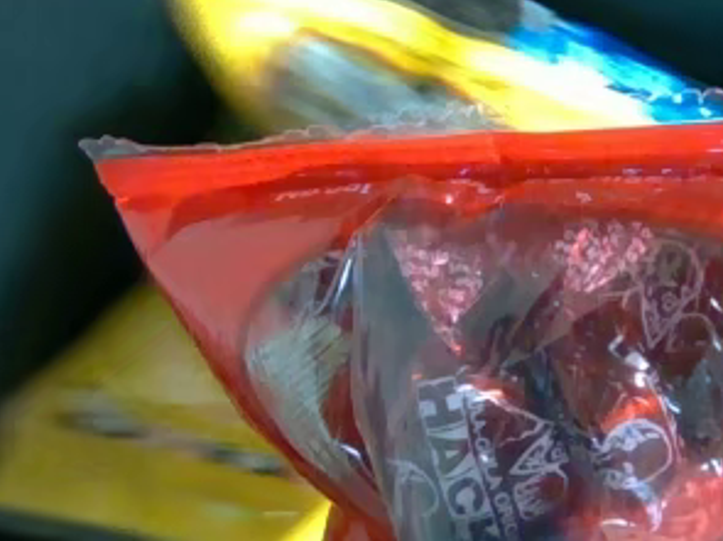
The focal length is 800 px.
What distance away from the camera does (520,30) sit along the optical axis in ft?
0.593

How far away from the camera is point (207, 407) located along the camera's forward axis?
178 millimetres

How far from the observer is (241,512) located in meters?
0.181

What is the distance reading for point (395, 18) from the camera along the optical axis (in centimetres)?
17.3

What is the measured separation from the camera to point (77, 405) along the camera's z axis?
185 millimetres

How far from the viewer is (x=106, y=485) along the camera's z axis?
185 mm

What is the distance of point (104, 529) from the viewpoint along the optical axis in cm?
18.5

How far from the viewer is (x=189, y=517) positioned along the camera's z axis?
0.598 feet

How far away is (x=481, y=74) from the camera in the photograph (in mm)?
170
